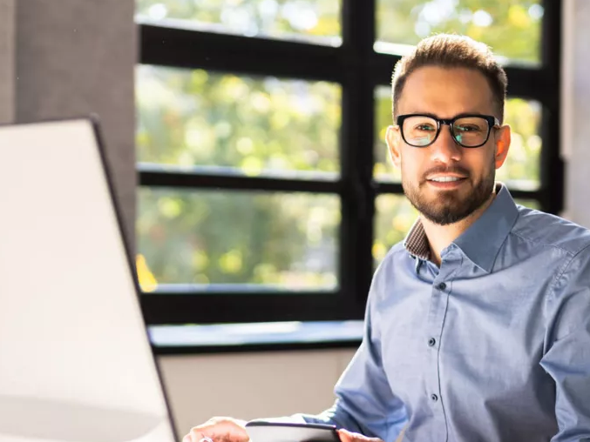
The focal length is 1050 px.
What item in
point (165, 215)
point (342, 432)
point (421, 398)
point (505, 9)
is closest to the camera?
point (342, 432)

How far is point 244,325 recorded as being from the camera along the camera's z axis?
3.56 m

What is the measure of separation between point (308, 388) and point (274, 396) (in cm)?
11

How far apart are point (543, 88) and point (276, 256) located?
1367 mm

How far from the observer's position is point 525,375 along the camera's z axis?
1.46 metres

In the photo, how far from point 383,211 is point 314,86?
526 millimetres

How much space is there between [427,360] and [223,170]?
1999mm

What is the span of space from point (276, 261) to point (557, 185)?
1326mm

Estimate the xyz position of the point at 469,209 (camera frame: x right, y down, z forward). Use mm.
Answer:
(261, -18, 1565)

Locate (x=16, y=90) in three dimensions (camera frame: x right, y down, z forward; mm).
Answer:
(-786, -368, 2991)

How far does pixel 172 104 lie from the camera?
3.44m

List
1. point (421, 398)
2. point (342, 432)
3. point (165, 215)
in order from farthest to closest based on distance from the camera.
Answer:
point (165, 215), point (421, 398), point (342, 432)

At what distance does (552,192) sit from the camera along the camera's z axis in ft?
14.0

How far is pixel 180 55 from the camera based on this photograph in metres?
3.41

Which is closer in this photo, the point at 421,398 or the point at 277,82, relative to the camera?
the point at 421,398

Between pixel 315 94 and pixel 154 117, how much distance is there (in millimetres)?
615

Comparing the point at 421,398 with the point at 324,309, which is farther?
the point at 324,309

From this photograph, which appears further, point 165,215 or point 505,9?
point 505,9

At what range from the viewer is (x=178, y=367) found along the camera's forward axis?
2874 mm

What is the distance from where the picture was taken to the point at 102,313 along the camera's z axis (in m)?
0.82

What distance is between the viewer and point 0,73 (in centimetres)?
285

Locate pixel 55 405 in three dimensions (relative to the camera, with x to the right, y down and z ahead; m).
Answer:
(-0.20, 0.16, 0.91)

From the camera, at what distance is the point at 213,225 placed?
351 centimetres
